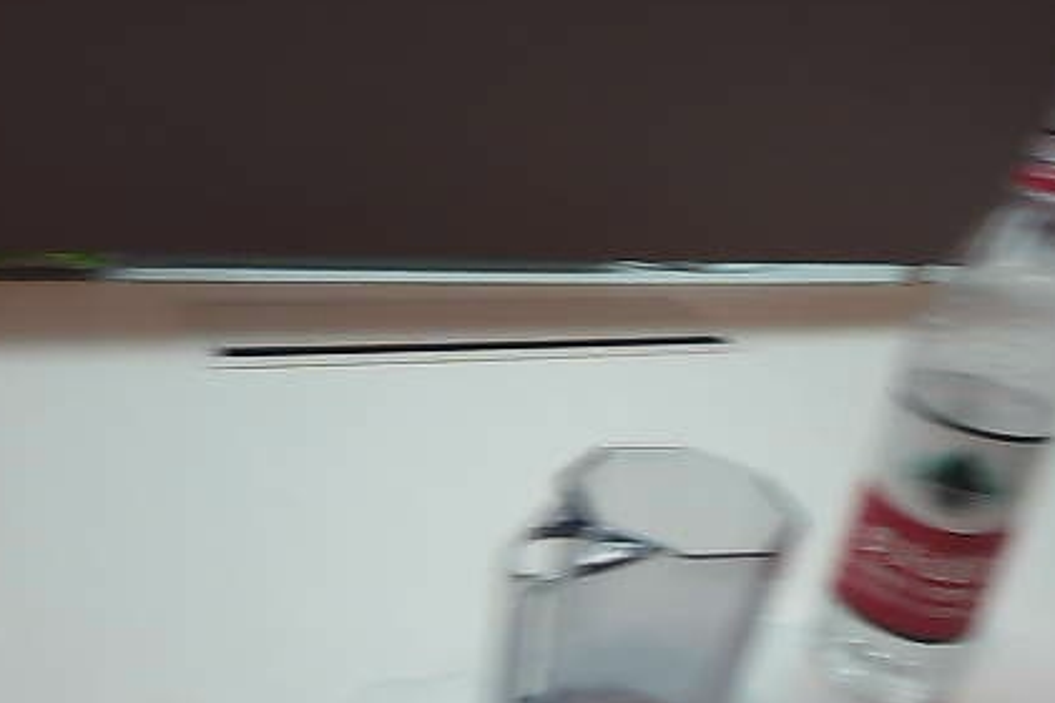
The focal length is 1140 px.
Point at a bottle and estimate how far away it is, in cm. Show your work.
Position in the image: (988, 370)
Opposite edges: (893, 400), (1041, 457)
Span in the image = sqrt((1041 - 893)^2 + (457 - 400)^2) = 159 px
Real span ≈ 5.8 cm
Depth = focal length * real span / span in the image = 1140 * 5.8 / 159 = 41.6 cm
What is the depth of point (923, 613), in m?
0.45
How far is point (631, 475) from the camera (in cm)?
41.2
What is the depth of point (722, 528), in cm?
41.3
